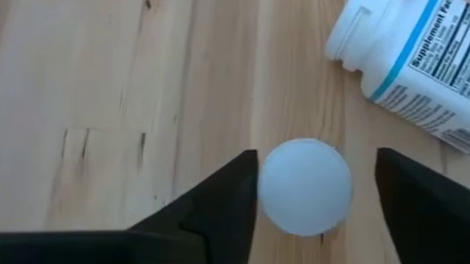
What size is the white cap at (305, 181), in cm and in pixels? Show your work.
Actual size ≈ 2.6 cm
Opposite edges: (305, 139), (305, 235)
Apparent size = 235 − 139 = 96 px
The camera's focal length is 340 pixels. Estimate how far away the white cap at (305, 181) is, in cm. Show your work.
Depth = focal length × actual size ÷ apparent size = 340 × 2.6 ÷ 96 = 9.2 cm
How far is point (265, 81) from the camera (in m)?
0.167
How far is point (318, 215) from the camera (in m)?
0.092
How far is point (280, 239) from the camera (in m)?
0.147
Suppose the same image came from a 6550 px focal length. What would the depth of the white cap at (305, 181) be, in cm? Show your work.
Depth = focal length × actual size ÷ apparent size = 6550 × 2.6 ÷ 96 = 177.4 cm
